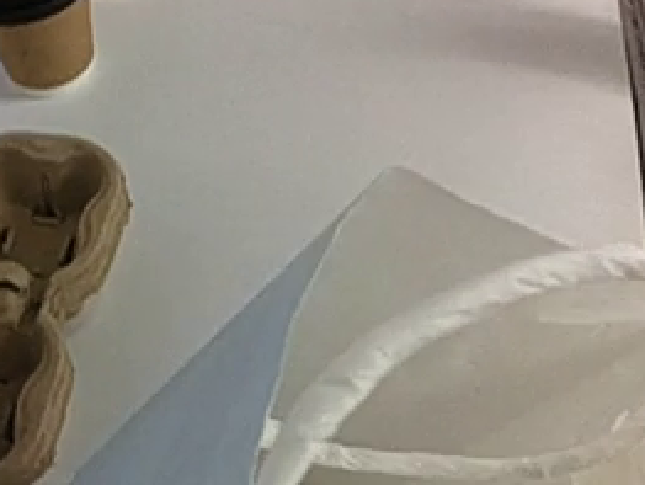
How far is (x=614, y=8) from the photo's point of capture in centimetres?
65.0

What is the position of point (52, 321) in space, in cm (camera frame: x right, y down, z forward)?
(-13.3, 3.9, 39.7)

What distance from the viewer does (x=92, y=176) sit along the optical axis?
461mm

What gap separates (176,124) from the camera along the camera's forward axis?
560mm

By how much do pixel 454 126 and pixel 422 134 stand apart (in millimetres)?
24

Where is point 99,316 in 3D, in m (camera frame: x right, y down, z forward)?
(-0.129, 0.043, 0.472)

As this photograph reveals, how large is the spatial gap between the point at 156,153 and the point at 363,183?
0.137 meters

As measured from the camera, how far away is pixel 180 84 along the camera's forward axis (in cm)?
58.0

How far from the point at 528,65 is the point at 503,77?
0.088 ft

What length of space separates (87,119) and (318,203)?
0.573ft

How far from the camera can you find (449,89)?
0.586 meters

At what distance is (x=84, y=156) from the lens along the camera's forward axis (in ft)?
1.502

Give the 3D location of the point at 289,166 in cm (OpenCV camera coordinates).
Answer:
(-2.1, -4.9, 54.1)

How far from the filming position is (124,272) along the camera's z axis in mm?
491

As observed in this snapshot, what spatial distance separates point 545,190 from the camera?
1.761ft

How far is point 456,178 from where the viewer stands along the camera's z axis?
0.539 meters
